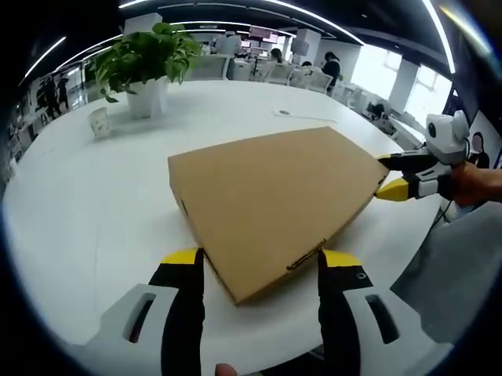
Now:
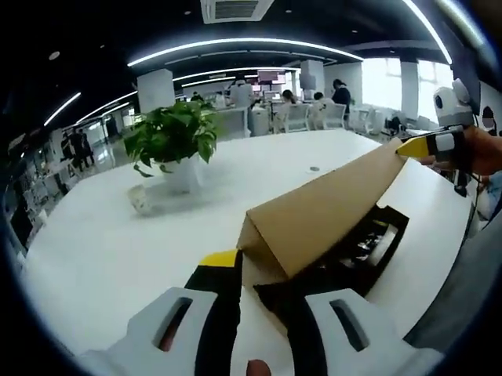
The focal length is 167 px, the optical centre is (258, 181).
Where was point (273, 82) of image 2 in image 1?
[264, 39]
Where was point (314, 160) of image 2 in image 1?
[287, 107]
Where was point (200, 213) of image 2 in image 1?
[155, 135]
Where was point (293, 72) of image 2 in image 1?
[288, 37]
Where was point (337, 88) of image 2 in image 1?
[329, 61]
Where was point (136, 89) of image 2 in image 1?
[122, 32]
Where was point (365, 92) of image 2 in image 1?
[356, 72]
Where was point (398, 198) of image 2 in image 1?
hidden
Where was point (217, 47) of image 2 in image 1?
out of view
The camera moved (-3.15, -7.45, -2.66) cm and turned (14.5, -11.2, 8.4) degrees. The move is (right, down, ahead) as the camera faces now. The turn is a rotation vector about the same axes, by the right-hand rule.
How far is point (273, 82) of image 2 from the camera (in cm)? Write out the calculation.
Same point in image 1: (264, 39)
Lens distortion: too large to triangulate
Depth by eye ≈ 311.8 cm
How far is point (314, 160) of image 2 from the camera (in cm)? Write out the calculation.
Same point in image 1: (287, 107)
Lens distortion: too large to triangulate
Depth by eye ≈ 69.9 cm
